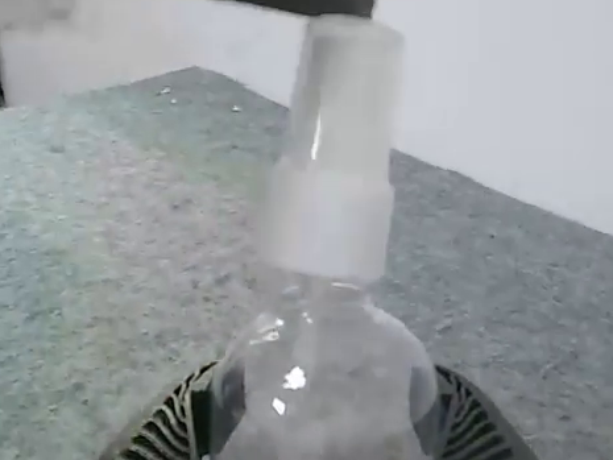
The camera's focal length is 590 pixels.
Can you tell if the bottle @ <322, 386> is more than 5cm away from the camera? yes
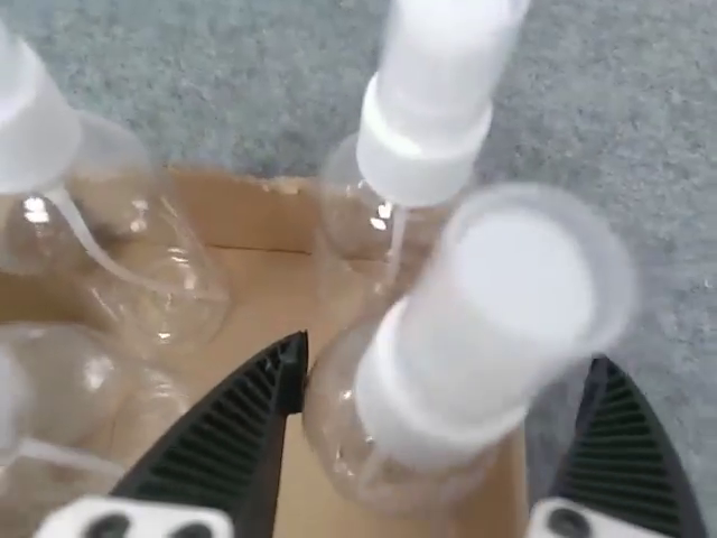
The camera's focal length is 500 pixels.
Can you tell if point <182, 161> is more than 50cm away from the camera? no
